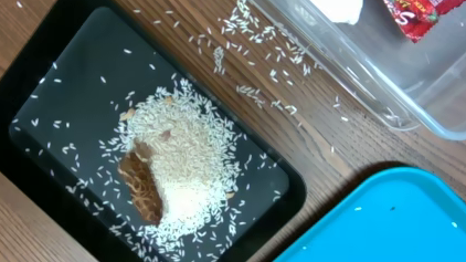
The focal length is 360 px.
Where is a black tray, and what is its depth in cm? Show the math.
Position in the image: (16, 126)
Opposite edges: (21, 53), (245, 260)
Size in pixels = √((245 - 21)² + (260 - 53)²) = 305 px
Real size ≈ 27.5 cm
Depth = focal length · real size / size in pixels = 360 · 27.5 / 305 = 32.5 cm
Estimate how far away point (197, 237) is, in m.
0.357
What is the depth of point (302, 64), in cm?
31.9
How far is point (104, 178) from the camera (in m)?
0.356
